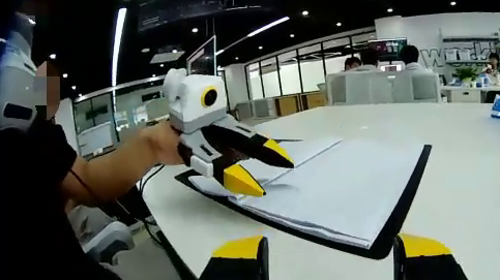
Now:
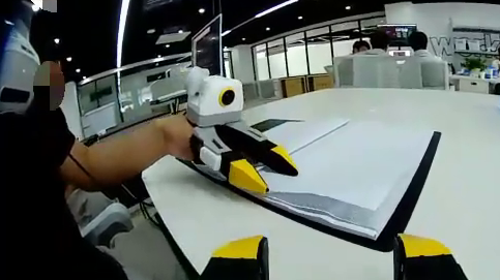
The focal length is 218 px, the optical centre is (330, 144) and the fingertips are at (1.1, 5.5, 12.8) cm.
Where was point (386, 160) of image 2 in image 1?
[378, 175]
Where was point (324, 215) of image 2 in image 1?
[320, 228]
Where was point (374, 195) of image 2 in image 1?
[368, 209]
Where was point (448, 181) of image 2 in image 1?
[438, 191]
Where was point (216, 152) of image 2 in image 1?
[207, 160]
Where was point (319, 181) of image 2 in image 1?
[315, 199]
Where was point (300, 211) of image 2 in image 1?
[298, 225]
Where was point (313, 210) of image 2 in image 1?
[309, 224]
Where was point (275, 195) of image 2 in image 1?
[273, 211]
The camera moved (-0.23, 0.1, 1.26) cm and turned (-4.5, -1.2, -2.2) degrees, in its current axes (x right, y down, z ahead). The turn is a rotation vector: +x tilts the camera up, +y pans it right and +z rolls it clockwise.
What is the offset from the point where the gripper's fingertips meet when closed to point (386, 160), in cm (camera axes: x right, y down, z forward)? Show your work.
Same point in image 1: (378, 175)
Lens distortion: small
Without the rotation = (378, 175) rotated by (4.5, 1.2, 2.2) degrees = (381, 160)
Disparity in x = 381 - 386 = -5 px, too small to triangulate
Depth by eye ≈ 29.2 cm
Right of the camera ≈ 7.7 cm
Down from the camera ≈ 2.2 cm
Offset = (right, down, depth) - fingertips = (7.7, 2.2, 29.2) - (1.1, 5.5, 12.8) = (6.6, -3.3, 16.4) cm
Is that point where the fingertips would close? no
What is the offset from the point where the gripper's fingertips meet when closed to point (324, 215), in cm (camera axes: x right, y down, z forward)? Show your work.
Same point in image 1: (320, 228)
Lens distortion: small
Without the rotation = (320, 228) rotated by (4.5, 1.2, 2.2) degrees = (322, 208)
Disparity in y = 208 - 215 = -7 px, too small to triangulate
Depth by eye ≈ 19.2 cm
Right of the camera ≈ -0.5 cm
Down from the camera ≈ 6.5 cm
Offset = (right, down, depth) - fingertips = (-0.5, 6.5, 19.2) - (1.1, 5.5, 12.8) = (-1.6, 1.0, 6.4) cm
Is that point where the fingertips would close? no
